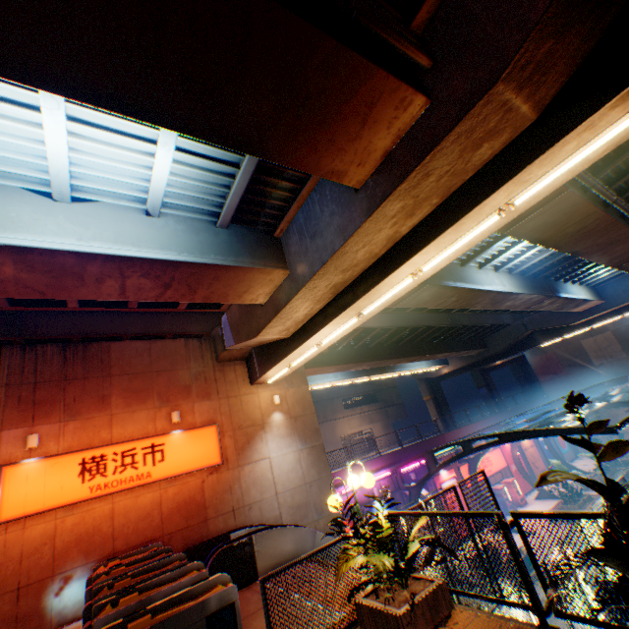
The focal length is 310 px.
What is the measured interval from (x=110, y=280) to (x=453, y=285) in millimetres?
13302

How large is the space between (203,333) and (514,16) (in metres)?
14.9

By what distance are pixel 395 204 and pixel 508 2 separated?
3.18m

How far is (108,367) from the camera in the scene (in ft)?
41.3

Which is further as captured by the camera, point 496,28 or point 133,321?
point 133,321

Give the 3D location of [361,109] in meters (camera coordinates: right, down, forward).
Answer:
(0.79, -3.48, 5.35)

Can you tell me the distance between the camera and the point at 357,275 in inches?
356

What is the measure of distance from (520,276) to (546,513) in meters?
19.2

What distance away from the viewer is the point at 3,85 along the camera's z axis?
4.99 metres

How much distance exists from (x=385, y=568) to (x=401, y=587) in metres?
0.80

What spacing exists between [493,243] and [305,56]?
13201 millimetres

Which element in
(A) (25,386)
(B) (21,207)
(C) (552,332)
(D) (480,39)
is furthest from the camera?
(C) (552,332)

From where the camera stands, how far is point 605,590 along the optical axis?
110 inches

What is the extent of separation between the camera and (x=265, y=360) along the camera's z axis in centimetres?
1398

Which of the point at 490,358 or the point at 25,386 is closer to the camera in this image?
the point at 25,386

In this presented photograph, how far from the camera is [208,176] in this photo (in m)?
7.66

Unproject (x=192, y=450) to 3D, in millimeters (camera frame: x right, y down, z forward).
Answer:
(-4906, 5457, 12609)

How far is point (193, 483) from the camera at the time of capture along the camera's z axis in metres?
12.3

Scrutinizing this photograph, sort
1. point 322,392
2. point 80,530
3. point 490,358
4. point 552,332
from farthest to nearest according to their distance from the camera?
point 322,392
point 490,358
point 552,332
point 80,530

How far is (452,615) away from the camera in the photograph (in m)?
4.62

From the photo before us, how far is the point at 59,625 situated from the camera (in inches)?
356

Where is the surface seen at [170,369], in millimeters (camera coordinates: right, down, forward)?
(-6313, 2392, 13789)

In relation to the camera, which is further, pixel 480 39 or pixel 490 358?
pixel 490 358
